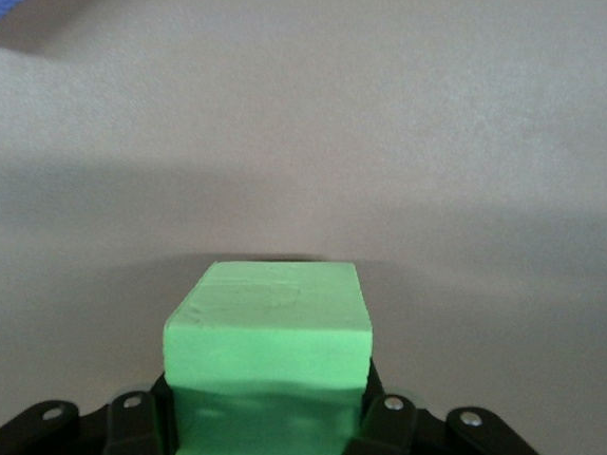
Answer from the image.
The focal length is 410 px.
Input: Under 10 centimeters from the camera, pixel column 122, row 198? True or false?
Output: False
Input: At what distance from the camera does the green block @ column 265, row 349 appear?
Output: 12.7 centimeters
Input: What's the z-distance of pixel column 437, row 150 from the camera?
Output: 19.0 centimeters
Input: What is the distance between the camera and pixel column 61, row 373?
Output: 20.6 centimeters
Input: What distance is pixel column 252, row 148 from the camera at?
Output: 18.8 centimeters
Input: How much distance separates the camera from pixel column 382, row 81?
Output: 18.4 centimeters
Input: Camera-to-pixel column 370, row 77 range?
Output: 18.3 centimeters
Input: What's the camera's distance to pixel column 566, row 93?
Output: 18.6 centimeters
